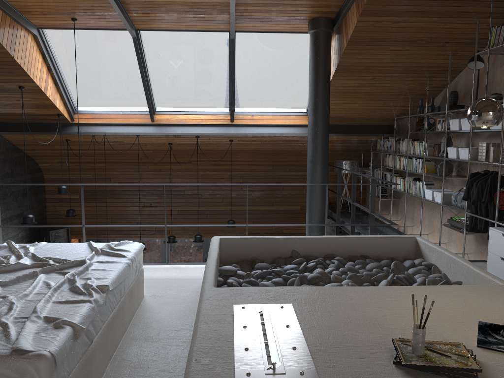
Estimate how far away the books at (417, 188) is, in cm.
641.9
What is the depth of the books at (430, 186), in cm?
612.8
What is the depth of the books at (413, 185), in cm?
660.7
